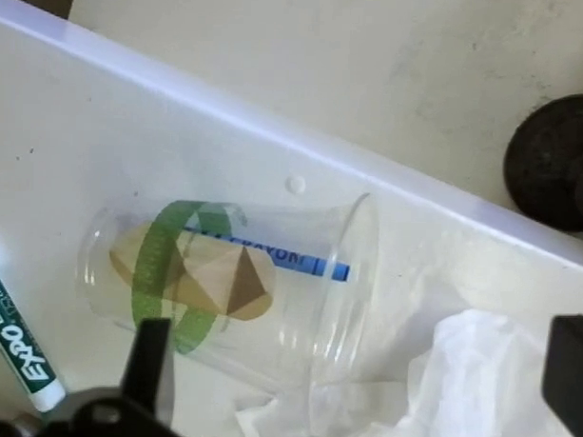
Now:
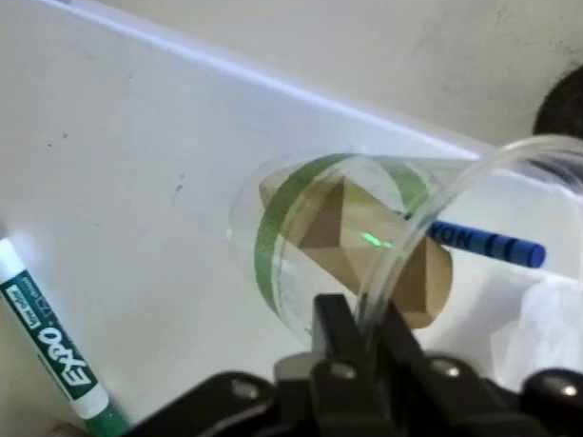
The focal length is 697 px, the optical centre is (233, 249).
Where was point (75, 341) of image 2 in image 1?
[36, 338]
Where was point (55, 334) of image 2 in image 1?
[17, 332]
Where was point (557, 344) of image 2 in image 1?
[472, 372]
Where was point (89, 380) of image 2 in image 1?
[47, 375]
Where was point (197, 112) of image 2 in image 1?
[151, 137]
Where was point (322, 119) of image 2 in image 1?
[264, 150]
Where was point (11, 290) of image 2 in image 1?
out of view
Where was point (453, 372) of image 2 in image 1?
on the gripper
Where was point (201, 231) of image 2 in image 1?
hidden
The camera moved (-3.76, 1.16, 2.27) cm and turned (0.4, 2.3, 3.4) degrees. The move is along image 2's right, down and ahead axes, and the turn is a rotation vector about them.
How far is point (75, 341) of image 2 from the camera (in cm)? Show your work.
Match in image 1: (36, 338)
Lens distortion: small
Without the rotation = (36, 338) rotated by (-0.4, -2.3, -3.4) degrees = (11, 357)
Disparity in x = 11 - 75 = -64 px
Pixels from centre = 11 - 233 = -222 px
Depth = (focal length × move right - pixels from centre × move ahead) / disparity = (697 × (-3.76) - (-222) × 2.27) / (-64) = (-2620.72 - (-503.94)) / (-64) = -2116.78 / (-64) = 33.1 cm
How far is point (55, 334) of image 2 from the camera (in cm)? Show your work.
Match in image 1: (17, 332)
Lens distortion: small
Without the rotation = (17, 332) rotated by (-0.4, -2.3, -3.4) degrees = (-9, 352)
Disparity in x = -9 - 55 = -64 px
Pixels from centre = -9 - 233 = -242 px
Depth = (focal length × move right - pixels from centre × move ahead) / disparity = (697 × (-3.76) - (-242) × 2.27) / (-64) = (-2620.72 - (-549.34)) / (-64) = -2071.38 / (-64) = 32.4 cm
